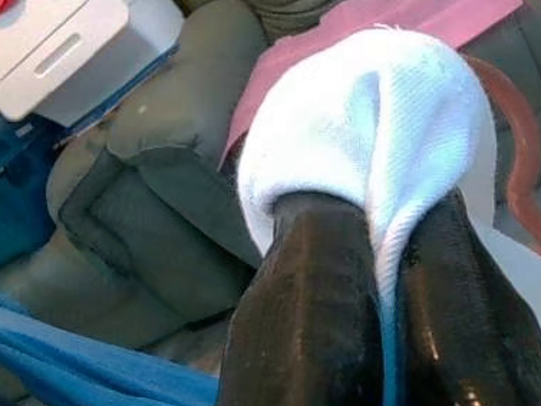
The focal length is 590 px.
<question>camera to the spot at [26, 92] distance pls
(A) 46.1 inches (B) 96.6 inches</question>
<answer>(A)</answer>
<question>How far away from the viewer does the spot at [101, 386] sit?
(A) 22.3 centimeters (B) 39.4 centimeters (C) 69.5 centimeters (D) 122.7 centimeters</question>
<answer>(C)</answer>
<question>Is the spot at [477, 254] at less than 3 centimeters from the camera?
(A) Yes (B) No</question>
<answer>(B)</answer>
